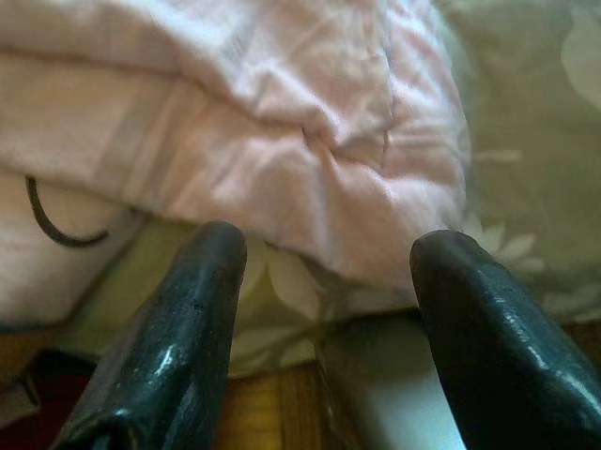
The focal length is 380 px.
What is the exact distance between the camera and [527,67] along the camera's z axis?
0.567ft

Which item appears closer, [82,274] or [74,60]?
[74,60]

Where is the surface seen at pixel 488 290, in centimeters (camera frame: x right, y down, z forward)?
(3.4, 1.2, 6.7)

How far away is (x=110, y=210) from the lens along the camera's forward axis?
0.143m

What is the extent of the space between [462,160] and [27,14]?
171mm

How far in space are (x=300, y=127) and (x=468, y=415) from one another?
4.17 inches

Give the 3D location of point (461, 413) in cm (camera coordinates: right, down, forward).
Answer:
(3.2, 3.8, 7.5)

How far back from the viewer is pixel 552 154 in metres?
0.167

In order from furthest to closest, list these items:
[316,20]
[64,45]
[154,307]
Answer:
1. [316,20]
2. [64,45]
3. [154,307]

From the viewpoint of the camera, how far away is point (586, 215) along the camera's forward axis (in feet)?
0.559

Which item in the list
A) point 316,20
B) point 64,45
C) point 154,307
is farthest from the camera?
point 316,20

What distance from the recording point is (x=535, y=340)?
0.057 metres

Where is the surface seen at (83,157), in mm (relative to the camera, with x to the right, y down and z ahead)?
(-79, -25, 136)

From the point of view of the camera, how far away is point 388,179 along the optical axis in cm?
14.4

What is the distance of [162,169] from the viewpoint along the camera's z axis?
139 millimetres

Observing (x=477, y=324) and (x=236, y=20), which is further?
(x=236, y=20)

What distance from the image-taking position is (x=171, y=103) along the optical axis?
0.445ft

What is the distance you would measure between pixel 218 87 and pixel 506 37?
141mm

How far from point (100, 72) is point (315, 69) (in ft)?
0.255

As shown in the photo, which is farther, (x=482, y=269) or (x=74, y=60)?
(x=74, y=60)

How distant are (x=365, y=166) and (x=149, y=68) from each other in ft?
0.278

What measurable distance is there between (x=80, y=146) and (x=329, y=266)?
0.331 feet

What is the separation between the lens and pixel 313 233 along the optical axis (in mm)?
141
